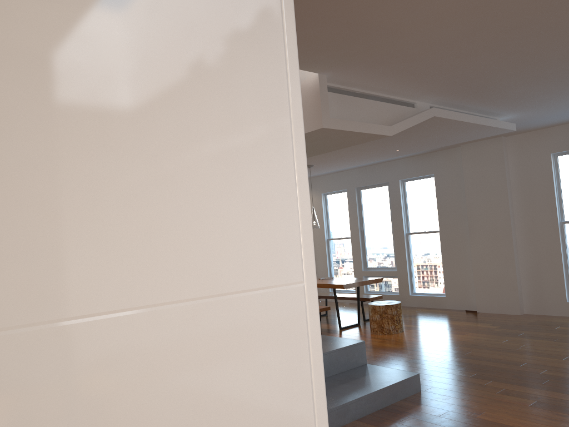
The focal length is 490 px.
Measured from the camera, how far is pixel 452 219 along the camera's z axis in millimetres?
8321

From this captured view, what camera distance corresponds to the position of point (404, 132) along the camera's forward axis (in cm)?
567

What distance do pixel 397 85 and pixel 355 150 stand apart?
2.25 m

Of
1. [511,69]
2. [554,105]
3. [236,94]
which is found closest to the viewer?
[236,94]

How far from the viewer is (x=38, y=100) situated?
62 centimetres

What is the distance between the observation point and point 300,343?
86 centimetres

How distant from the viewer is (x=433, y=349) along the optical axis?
18.7 feet

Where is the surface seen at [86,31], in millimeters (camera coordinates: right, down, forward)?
(-266, -244, 663)

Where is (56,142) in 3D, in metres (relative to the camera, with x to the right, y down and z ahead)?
(-0.29, -0.09, 0.63)

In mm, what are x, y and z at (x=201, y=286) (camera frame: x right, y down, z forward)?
(-125, 109, 740)

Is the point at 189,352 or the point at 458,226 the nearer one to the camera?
the point at 189,352

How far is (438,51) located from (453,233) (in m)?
5.18

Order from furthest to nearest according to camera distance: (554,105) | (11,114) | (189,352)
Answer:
1. (554,105)
2. (189,352)
3. (11,114)

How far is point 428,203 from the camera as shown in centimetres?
880

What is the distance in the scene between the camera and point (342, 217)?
10397mm

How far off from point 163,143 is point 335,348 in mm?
4077

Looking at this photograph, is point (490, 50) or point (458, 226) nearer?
point (490, 50)

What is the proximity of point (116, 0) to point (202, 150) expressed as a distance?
241 mm

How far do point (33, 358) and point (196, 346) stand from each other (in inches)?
8.7

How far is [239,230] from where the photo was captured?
0.79m

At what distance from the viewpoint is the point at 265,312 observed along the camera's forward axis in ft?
2.67

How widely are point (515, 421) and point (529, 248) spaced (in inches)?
177

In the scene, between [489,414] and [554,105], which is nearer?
[489,414]
